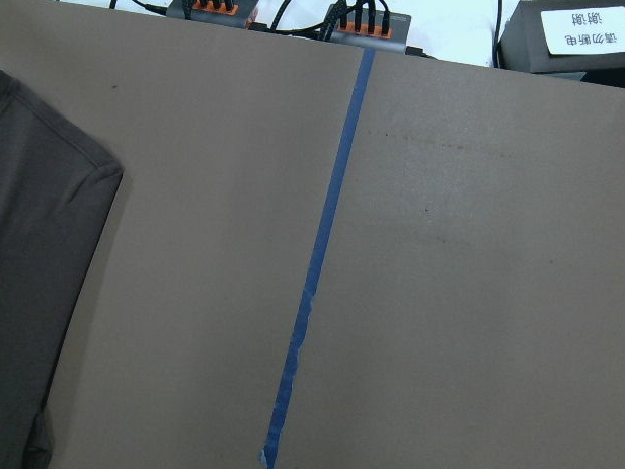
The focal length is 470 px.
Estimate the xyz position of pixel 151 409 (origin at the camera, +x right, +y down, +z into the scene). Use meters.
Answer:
(-0.120, 0.131, 0.351)

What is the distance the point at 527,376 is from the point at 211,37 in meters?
0.386

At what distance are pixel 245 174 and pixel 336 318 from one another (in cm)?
14.1

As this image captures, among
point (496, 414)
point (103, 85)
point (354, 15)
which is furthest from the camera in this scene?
point (354, 15)

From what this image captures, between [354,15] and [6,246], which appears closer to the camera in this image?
[6,246]

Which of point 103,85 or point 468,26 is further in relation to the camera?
point 468,26

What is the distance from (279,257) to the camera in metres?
0.373

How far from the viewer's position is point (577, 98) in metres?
0.388

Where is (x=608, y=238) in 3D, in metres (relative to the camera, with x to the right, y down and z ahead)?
(0.227, 0.003, 0.358)

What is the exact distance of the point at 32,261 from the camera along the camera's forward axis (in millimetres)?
386

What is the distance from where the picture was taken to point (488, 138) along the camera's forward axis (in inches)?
15.16

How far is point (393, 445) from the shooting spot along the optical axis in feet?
1.093

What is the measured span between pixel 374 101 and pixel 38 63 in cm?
31.3

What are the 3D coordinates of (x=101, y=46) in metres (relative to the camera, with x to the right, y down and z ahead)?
(-0.196, -0.175, 0.434)

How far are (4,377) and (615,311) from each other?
46.5 centimetres

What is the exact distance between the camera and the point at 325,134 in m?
0.396

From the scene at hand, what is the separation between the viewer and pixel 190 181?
39.5 centimetres

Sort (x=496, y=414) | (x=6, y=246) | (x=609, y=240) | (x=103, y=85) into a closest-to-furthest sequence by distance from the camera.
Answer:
1. (x=496, y=414)
2. (x=609, y=240)
3. (x=6, y=246)
4. (x=103, y=85)

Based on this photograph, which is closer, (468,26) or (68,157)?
(68,157)

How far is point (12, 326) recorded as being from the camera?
0.372 metres

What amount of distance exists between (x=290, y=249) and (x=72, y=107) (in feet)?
0.786

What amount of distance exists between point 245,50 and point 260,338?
25.5cm

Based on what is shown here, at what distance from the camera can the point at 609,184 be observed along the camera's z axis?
36.8 centimetres
